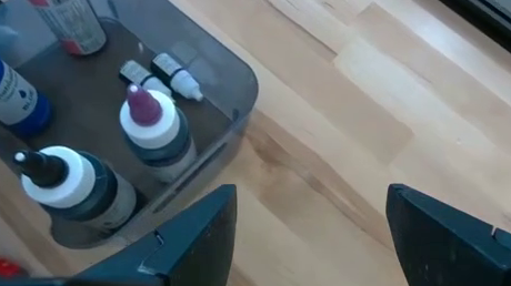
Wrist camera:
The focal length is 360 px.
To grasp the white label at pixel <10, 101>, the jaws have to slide left.
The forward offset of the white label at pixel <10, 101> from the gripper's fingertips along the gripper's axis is 12.9 centimeters.
